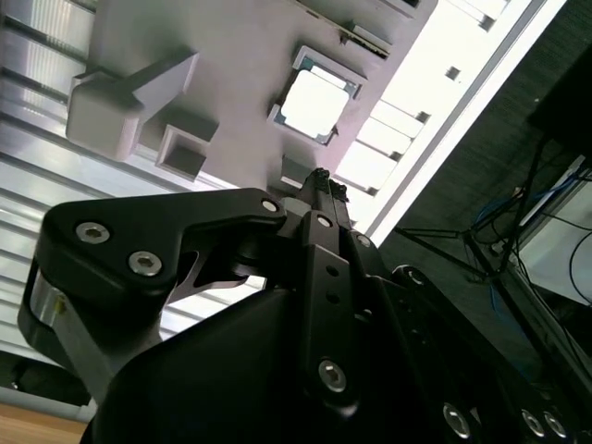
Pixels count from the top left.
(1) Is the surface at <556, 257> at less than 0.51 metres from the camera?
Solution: No
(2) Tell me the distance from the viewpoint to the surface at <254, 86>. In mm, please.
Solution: 291 millimetres
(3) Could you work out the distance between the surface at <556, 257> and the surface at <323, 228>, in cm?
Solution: 145.5 centimetres
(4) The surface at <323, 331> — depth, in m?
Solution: 0.072 metres
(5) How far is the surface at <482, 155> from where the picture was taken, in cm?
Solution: 120.2 centimetres
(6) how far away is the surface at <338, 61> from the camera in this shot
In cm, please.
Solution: 27.9 centimetres
